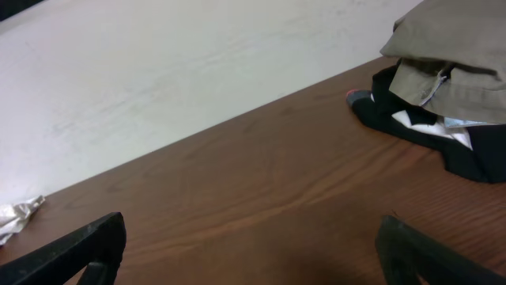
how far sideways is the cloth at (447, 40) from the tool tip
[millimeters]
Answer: 208 mm right
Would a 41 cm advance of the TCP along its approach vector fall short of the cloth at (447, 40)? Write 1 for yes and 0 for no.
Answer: 0
